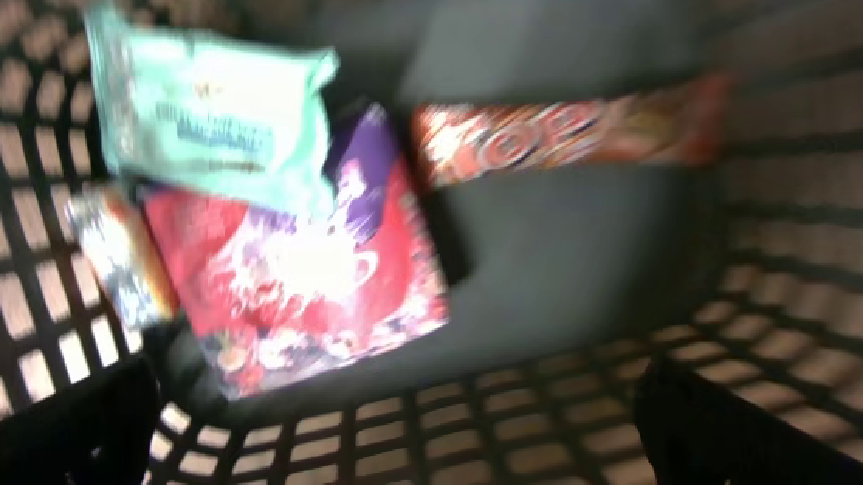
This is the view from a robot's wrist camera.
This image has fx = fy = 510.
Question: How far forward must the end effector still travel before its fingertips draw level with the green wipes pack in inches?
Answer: around 6.1 inches

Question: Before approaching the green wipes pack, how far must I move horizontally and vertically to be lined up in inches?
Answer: 3.3 inches left and 0.7 inches up

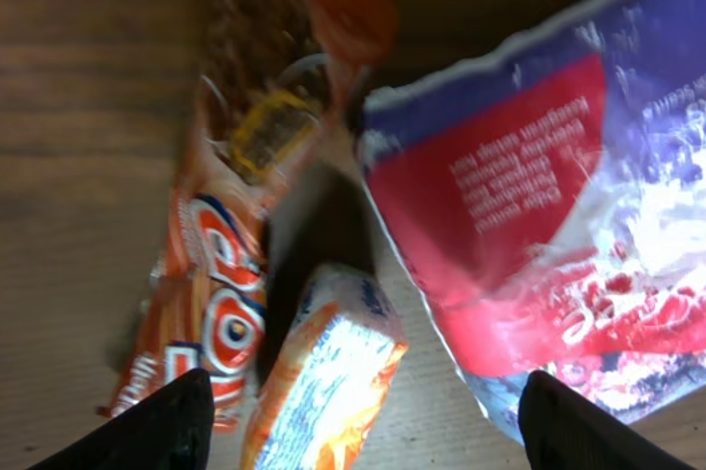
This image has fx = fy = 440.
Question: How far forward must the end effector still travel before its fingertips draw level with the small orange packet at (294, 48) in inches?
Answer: around 2.7 inches

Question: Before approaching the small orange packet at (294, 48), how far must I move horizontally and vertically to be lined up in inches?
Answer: 0.8 inches left and 2.6 inches up

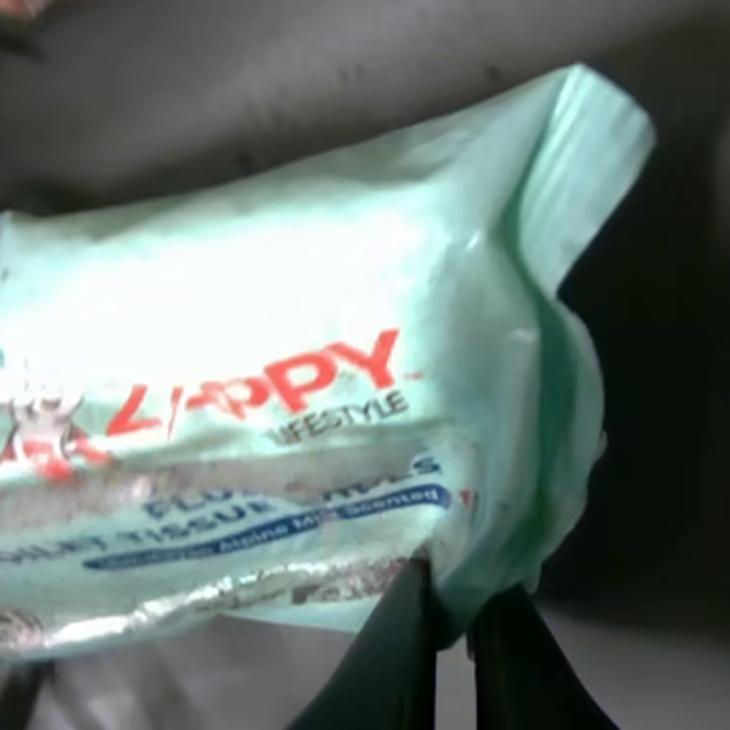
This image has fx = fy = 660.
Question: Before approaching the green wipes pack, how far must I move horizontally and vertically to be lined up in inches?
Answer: 1.4 inches left and 1.2 inches up

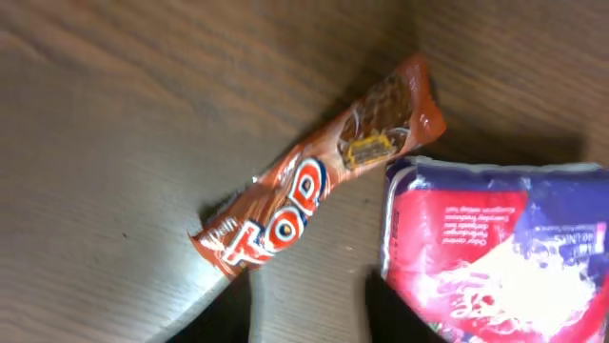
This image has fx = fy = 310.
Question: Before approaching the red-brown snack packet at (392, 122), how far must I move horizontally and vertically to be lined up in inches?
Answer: 1.9 inches right and 0.9 inches up

